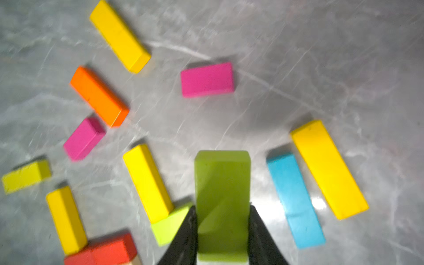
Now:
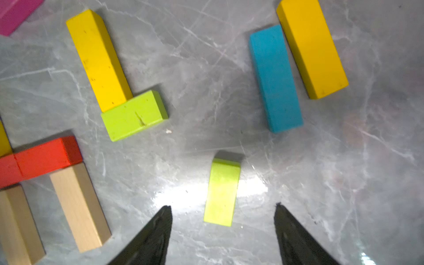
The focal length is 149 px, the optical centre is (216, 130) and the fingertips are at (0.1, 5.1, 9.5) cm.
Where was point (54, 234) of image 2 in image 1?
out of view
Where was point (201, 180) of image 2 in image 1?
out of view
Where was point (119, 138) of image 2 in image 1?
[164, 243]
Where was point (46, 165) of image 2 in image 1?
[112, 261]
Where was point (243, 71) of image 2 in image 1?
[263, 185]
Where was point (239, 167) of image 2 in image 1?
out of view
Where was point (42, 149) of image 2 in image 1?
[110, 248]
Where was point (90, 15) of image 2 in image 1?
[139, 150]
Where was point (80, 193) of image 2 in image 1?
out of view
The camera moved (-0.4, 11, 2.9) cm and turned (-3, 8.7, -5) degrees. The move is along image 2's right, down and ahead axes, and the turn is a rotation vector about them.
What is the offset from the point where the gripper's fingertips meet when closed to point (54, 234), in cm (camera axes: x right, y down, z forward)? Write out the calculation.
Same point in image 1: out of view, so can't triangulate
Estimated depth ≈ 18.7 cm
Right of the camera ≈ -20.4 cm
Down from the camera ≈ 12.2 cm
From the fingertips = (right, down, depth) - fingertips = (-20.4, 12.2, 18.7) - (0.1, 5.1, 9.5) = (-20.5, 7.1, 9.2) cm
Between the fingers? no
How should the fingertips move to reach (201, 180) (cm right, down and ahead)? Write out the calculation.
Same point in image 1: out of view, so can't triangulate
Estimated depth ≈ 16.7 cm
Right of the camera ≈ -1.6 cm
Down from the camera ≈ 5.3 cm
From the fingertips = (right, down, depth) - fingertips = (-1.6, 5.3, 16.7) - (0.1, 5.1, 9.5) = (-1.7, 0.2, 7.2) cm
Between the fingers? no
